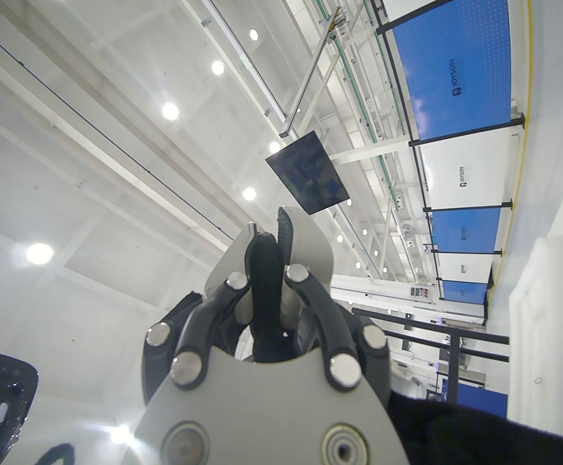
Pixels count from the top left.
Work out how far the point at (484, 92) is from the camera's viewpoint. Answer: 197.8 centimetres
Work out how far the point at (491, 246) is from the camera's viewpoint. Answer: 333.5 centimetres
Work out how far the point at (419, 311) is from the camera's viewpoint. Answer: 494.0 centimetres
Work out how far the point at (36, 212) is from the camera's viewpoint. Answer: 230.5 centimetres
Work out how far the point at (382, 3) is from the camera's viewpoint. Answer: 179.1 centimetres
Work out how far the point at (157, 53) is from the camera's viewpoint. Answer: 274.1 centimetres
